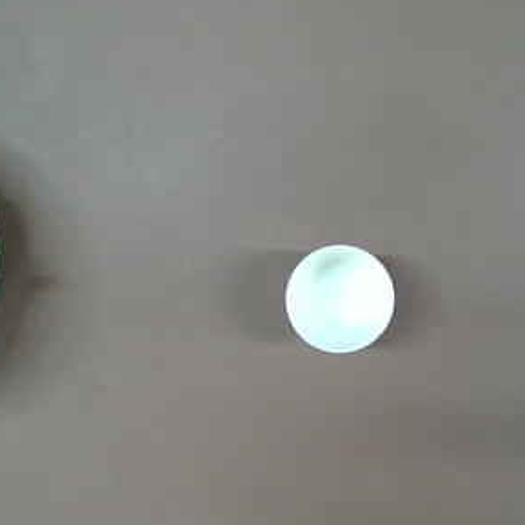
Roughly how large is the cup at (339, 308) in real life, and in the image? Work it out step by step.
Actual size ≈ 7.7 cm
Opposite edges: (339, 246), (339, 353)
Size in the image = 353 − 246 = 107 px
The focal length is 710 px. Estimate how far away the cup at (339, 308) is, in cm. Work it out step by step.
Distance from the camera = focal length × actual size ÷ size in the image = 710 × 7.7 ÷ 107 = 51.1 cm
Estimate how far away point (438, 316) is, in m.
0.583
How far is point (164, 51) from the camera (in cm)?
56.0
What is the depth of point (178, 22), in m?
0.556
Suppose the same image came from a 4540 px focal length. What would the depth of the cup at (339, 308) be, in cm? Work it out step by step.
Distance from the camera = focal length × actual size ÷ size in the image = 4540 × 7.7 ÷ 107 = 326.7 cm
